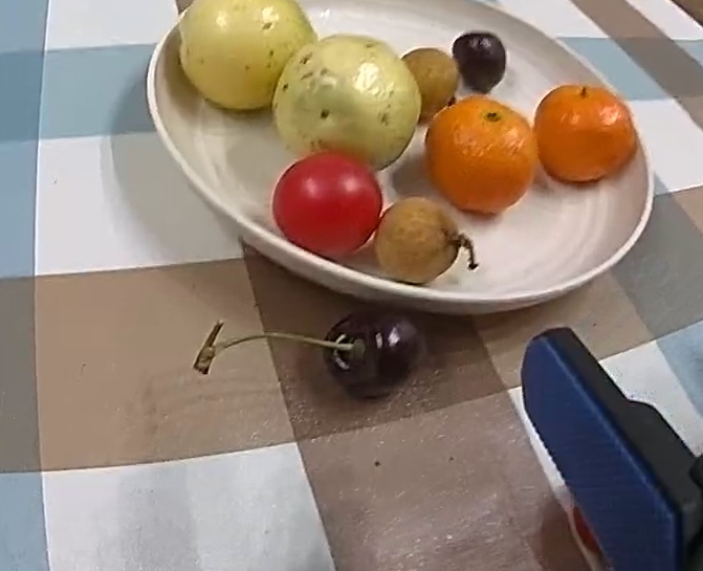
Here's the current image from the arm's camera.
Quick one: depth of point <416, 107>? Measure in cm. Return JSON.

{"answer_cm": 26.3}

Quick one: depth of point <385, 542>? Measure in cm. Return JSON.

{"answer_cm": 20.0}

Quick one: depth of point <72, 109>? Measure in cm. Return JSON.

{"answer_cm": 29.4}

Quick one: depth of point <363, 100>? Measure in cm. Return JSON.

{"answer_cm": 24.6}

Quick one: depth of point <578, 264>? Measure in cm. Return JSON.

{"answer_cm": 27.3}

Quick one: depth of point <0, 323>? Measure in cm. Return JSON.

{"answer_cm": 21.4}

